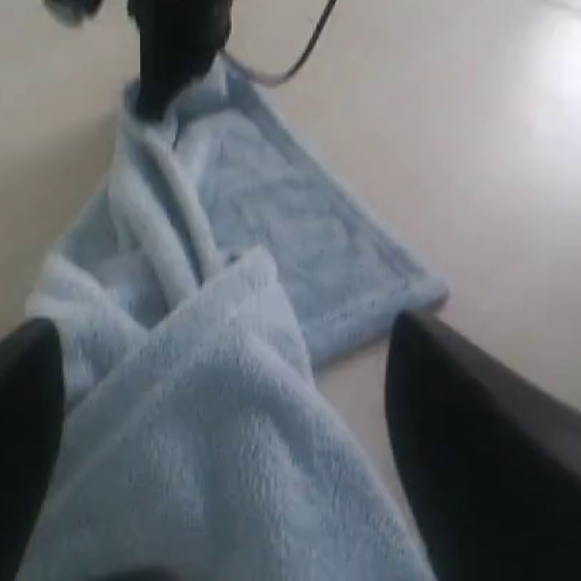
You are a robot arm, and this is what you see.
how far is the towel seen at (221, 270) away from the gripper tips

Approximately 256 millimetres

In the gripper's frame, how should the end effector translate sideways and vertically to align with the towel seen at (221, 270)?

Left: 4 millimetres, then down: 91 millimetres

